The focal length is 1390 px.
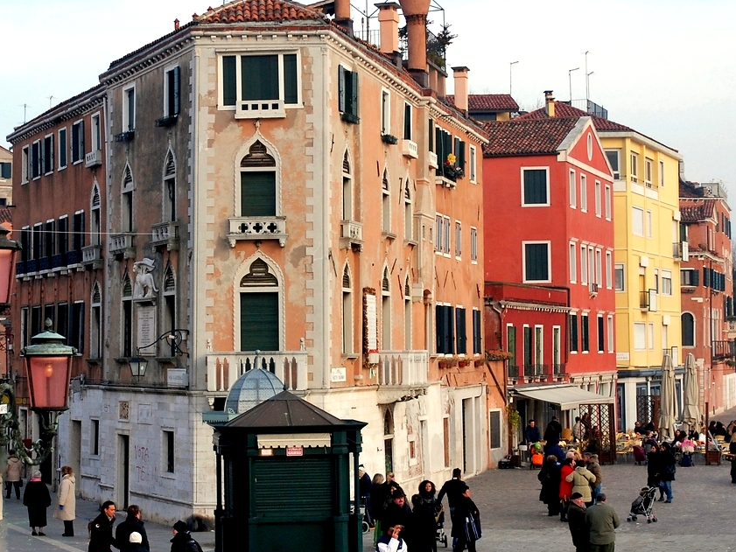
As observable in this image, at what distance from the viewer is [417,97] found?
3909 cm

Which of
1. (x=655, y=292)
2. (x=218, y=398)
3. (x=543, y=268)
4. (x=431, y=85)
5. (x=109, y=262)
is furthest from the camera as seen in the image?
(x=655, y=292)

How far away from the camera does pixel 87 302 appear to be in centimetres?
3817

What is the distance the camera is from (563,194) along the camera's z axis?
5347cm

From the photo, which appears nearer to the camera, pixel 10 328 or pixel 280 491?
pixel 280 491

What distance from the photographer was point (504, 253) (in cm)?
5392

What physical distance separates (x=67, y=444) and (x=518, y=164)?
22.2m

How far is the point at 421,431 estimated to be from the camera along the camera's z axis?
39205 mm

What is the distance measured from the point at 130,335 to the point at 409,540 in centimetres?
1600

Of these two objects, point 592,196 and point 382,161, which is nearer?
point 382,161

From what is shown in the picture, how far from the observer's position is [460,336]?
145 feet

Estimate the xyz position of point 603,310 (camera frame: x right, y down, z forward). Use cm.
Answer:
(1004, 149, 6007)

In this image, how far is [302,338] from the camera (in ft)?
103

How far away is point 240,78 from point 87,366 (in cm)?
1113

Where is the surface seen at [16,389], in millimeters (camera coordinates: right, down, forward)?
(-11507, 3726, 45014)

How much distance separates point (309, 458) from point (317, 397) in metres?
9.13

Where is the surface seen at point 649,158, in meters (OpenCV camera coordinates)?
(13.62, -5.68, 68.20)

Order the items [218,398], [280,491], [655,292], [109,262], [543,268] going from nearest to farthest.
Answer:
[280,491], [218,398], [109,262], [543,268], [655,292]

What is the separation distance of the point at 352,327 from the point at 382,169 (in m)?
4.80

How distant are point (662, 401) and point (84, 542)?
2830 centimetres

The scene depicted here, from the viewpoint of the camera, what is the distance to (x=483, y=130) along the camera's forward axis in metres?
48.4

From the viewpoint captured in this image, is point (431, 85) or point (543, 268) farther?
point (543, 268)

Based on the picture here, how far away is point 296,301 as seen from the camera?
31.3 m
